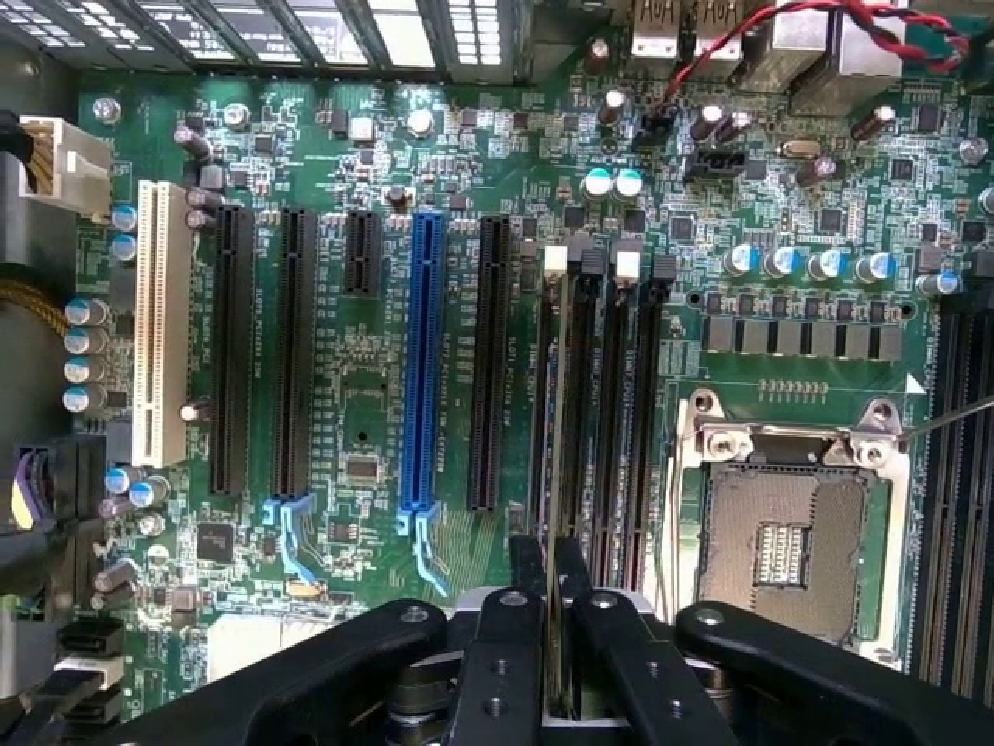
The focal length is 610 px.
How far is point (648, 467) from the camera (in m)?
0.189
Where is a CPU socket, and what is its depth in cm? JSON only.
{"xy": [786, 536], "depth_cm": 19.3}
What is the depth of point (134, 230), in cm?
18.9
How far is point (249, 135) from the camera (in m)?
0.193
